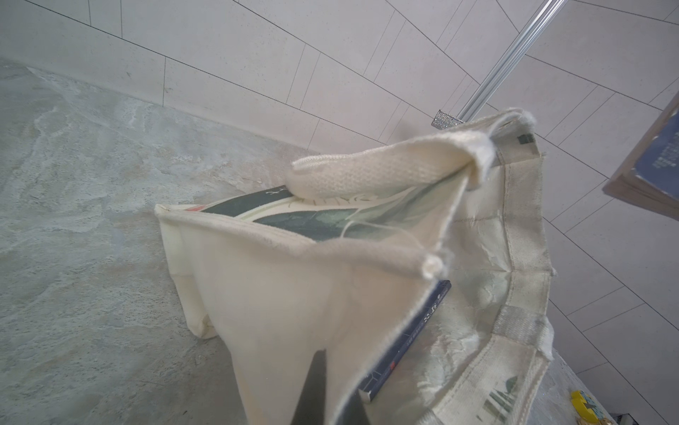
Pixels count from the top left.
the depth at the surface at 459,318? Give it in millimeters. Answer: 248 mm
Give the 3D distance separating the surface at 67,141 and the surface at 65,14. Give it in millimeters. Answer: 220 mm
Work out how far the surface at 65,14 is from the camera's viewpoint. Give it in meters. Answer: 0.353 m
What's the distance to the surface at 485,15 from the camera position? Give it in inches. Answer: 23.2 in
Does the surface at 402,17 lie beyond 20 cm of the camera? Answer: yes
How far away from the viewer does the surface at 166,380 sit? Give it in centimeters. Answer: 18.4 cm
